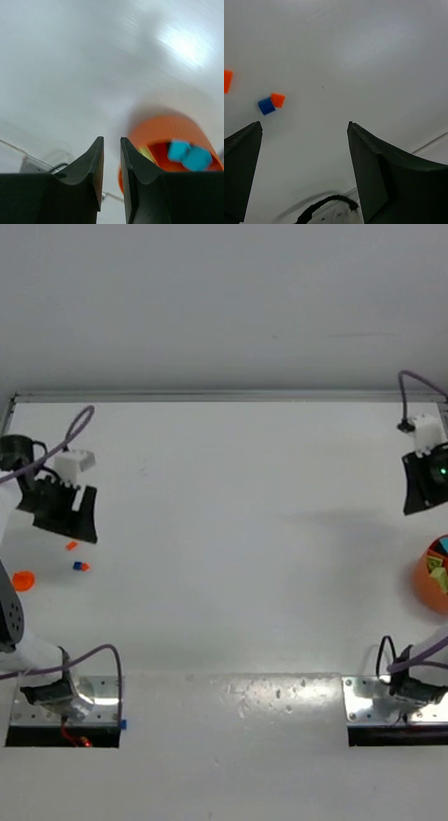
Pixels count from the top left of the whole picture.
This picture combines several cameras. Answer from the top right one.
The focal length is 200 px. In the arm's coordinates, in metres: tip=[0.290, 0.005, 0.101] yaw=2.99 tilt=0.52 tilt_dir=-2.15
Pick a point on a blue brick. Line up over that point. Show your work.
Blue brick: at (266, 106)
Spot straight below the gripper: (287, 86)
Offset right in the picture ≈ -0.027 m
Offset up in the picture ≈ -0.020 m
Picture right, in the arm's axes = (cos(yaw), sin(yaw)) = (cos(2.99), sin(2.99)) = (-0.989, 0.151)
Picture up, in the arm's axes = (-sin(yaw), cos(yaw)) = (-0.151, -0.989)
Move = offset right · picture right + offset up · picture up = -0.027 · (-0.989, 0.151) + (-0.020) · (-0.151, -0.989) = (0.030, 0.016) m
Goal = tip + move = (0.290, 0.005) + (0.030, 0.016) = (0.320, 0.021) m
Distance to move = √(0.030² + 0.016²) = 0.034 m
Lined up already (within 0.02 m)? 0.034 ≥ 0.02, so no
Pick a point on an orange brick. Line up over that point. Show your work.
Orange brick: at (277, 100)
Spot straight below the gripper: (287, 86)
Offset right in the picture ≈ -0.013 m
Offset up in the picture ≈ -0.015 m
Picture right, in the arm's axes = (cos(yaw), sin(yaw)) = (cos(2.99), sin(2.99)) = (-0.989, 0.151)
Picture up, in the arm's axes = (-sin(yaw), cos(yaw)) = (-0.151, -0.989)
Move = offset right · picture right + offset up · picture up = -0.013 · (-0.989, 0.151) + (-0.015) · (-0.151, -0.989) = (0.015, 0.013) m
Goal = tip + move = (0.290, 0.005) + (0.015, 0.013) = (0.305, 0.018) m
Distance to move = √(0.015² + 0.013²) = 0.01985 m
Lined up already (within 0.02 m)? 0.01985 < 0.02, so yes
